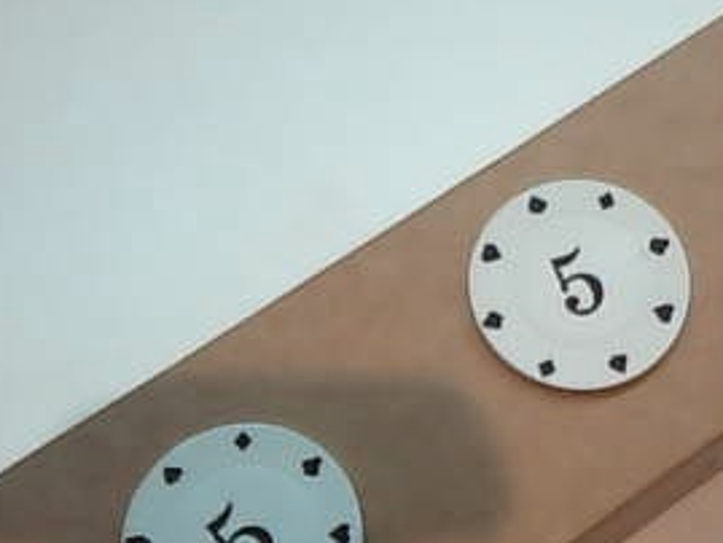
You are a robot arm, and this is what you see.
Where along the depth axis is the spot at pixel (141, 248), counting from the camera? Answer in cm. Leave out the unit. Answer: 29
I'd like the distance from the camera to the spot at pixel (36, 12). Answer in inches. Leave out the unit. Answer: 12
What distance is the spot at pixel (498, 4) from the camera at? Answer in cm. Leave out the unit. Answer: 31
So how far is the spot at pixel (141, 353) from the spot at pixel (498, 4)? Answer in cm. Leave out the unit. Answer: 12
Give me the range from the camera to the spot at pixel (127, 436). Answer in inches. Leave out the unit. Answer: 8
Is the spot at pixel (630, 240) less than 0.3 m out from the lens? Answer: Yes
